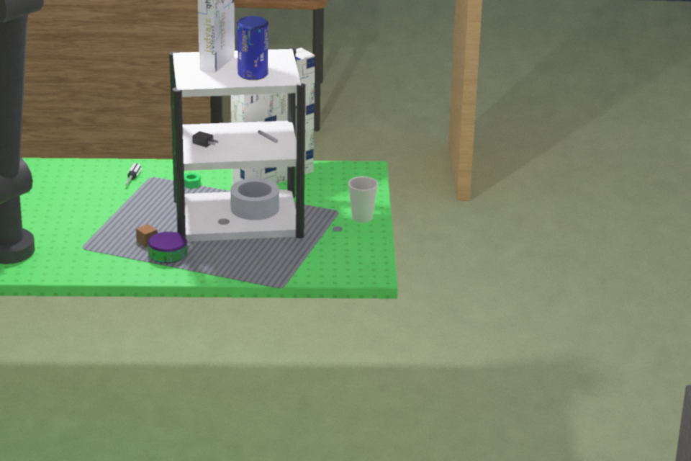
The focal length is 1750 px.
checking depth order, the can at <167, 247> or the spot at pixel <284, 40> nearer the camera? The can at <167, 247>.
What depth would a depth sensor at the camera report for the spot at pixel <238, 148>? 3.80 m.
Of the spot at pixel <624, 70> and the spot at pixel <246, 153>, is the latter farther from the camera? No.
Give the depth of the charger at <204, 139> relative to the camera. 3.79 m.
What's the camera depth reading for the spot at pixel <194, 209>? 3.91 m.
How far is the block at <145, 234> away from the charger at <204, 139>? 0.24 m.
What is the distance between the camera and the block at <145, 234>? 3.78 m.
